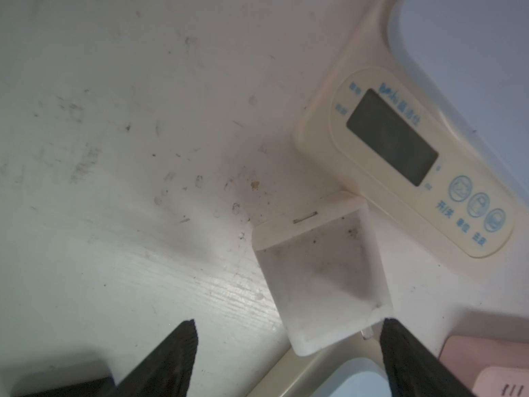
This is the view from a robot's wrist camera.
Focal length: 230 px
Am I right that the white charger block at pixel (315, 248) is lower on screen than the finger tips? no
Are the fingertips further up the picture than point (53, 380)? yes
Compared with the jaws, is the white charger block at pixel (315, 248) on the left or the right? right
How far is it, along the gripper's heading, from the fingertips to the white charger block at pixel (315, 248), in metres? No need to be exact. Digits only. 0.02
